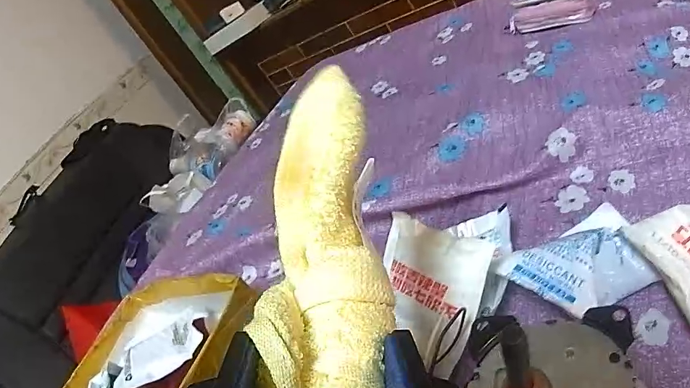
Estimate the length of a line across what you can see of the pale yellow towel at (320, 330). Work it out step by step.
Physical size ≈ 4.1 cm
Endpoints: (246, 333), (395, 327)
Size in the image = √((395 − 246)² + (333 − 327)²) = 149 px
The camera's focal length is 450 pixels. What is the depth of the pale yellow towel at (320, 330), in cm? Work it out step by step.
Depth = focal length × physical size ÷ size in the image = 450 × 4.1 ÷ 149 = 12.4 cm
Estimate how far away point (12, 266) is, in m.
1.09
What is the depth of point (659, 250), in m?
0.16
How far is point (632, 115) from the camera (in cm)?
22.7
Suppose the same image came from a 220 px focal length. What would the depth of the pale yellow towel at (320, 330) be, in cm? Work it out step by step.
Depth = focal length × physical size ÷ size in the image = 220 × 4.1 ÷ 149 = 6.1 cm
